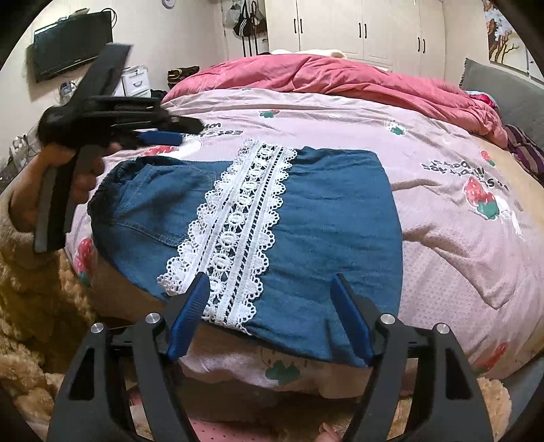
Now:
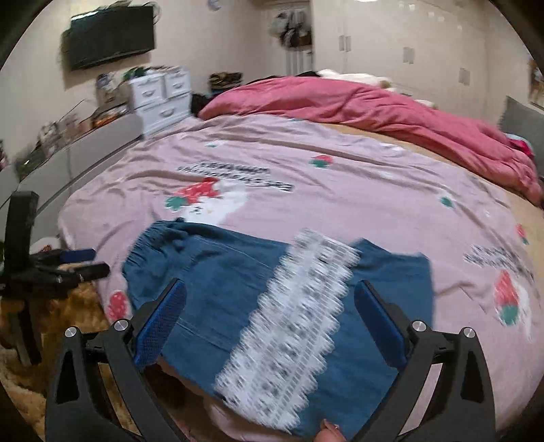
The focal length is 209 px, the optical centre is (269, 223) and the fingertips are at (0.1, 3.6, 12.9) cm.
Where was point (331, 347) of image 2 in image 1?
[275, 219]
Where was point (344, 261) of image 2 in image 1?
[284, 156]
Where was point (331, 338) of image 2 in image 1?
[275, 212]
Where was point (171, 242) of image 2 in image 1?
[130, 173]
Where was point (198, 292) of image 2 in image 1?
[150, 202]
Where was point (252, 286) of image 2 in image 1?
[200, 190]
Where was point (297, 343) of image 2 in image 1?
[240, 219]
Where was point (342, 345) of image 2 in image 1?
[289, 216]
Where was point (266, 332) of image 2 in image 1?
[210, 214]
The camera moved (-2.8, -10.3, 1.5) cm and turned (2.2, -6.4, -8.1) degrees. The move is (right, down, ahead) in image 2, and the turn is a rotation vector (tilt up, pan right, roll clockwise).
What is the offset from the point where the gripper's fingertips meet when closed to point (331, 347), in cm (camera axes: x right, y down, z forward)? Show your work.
Same point in image 1: (275, 219)
Lens distortion: too large to triangulate
Depth by eye ~ 15.7 cm
Right of the camera ~ 5.5 cm
Down from the camera ~ 11.0 cm
Offset = (right, down, depth) - fingertips = (5.5, 11.0, 15.7) - (0.1, 3.6, 12.9) = (5.4, 7.4, 2.8) cm
Between the fingers? no
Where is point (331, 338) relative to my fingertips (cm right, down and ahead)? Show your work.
Same point in image 1: (275, 212)
Lens distortion: too large to triangulate
Depth by eye ~ 16.2 cm
Right of the camera ~ 5.5 cm
Down from the camera ~ 10.3 cm
Offset = (right, down, depth) - fingertips = (5.5, 10.3, 16.2) - (0.1, 3.6, 12.9) = (5.4, 6.7, 3.3) cm
Between the fingers? no
